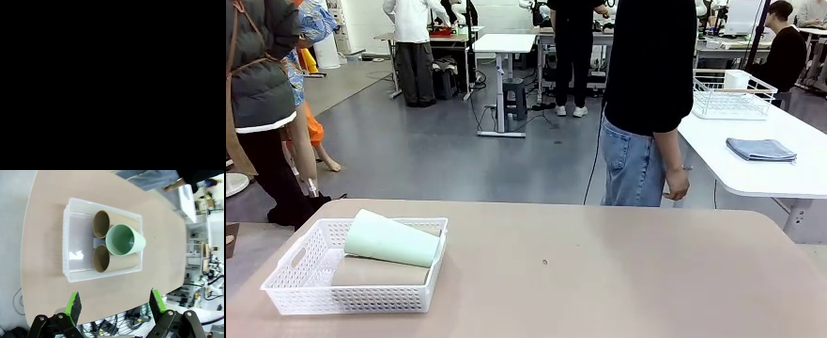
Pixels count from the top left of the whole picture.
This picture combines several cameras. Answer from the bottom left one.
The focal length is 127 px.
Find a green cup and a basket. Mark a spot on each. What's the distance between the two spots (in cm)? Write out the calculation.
Green cup: pixel (124, 240), depth ~ 37.5 cm
Basket: pixel (75, 241), depth ~ 37.8 cm
Difference in the image plane ~ 14.9 cm
Depth difference = 37.8 - 37.5 = 0.3 cm
Total distance = sqrt(difference in the image plane**2 + depth difference**2) = sqrt(14.9**2 + 0.3**2) = 14.9 cm
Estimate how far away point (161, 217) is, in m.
0.700
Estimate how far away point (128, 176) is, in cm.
119.3
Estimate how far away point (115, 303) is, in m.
0.489
